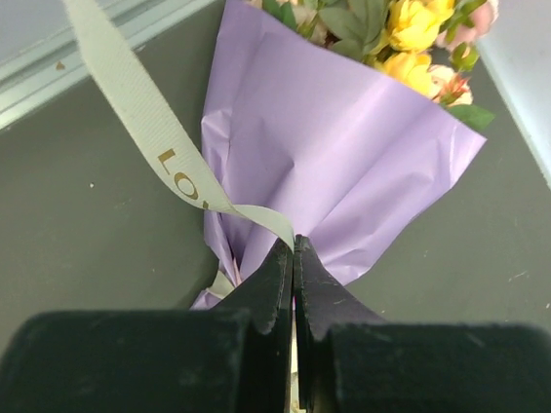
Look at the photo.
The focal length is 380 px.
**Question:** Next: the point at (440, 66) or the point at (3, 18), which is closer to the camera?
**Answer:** The point at (3, 18).

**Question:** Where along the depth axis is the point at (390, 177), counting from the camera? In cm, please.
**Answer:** 31.1 centimetres.

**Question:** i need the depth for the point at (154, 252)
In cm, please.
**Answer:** 31.9 centimetres.

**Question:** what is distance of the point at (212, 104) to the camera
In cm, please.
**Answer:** 29.2 centimetres.

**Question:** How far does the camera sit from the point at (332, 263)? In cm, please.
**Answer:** 31.5 centimetres.

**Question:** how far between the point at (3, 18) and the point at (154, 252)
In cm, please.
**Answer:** 19.9 centimetres.

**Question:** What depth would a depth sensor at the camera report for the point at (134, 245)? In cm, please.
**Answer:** 31.3 centimetres.

